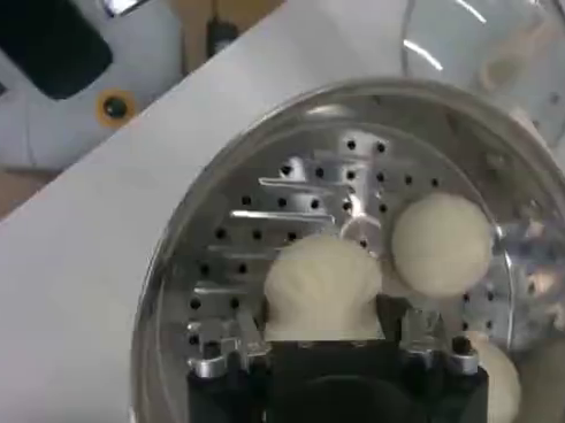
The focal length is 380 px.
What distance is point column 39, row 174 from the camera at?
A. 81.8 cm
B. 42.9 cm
A.
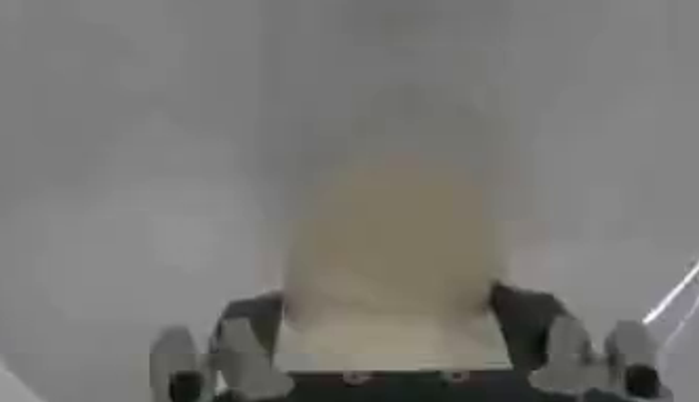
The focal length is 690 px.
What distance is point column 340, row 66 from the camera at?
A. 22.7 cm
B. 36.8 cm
A.
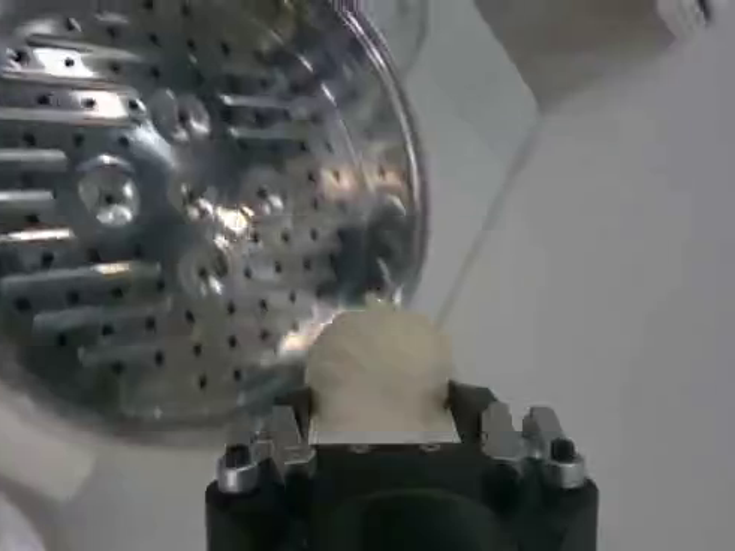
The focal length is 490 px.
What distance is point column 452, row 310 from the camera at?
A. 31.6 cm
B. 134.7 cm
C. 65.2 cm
C.
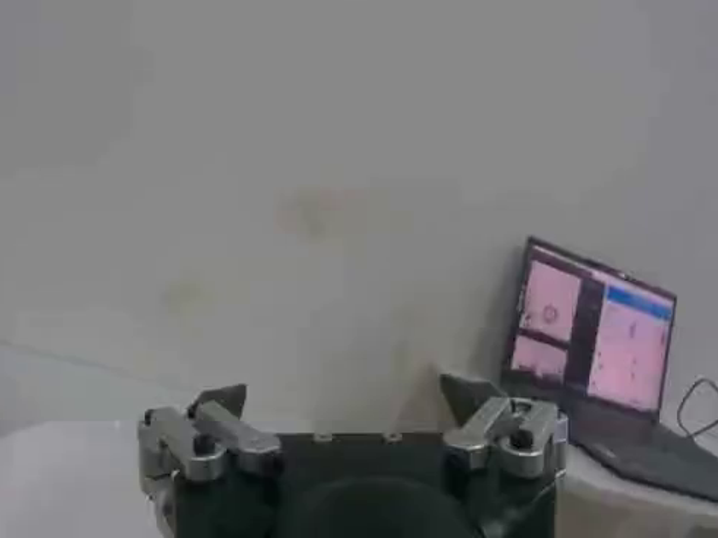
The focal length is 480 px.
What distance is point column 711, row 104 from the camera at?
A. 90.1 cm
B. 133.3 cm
A.
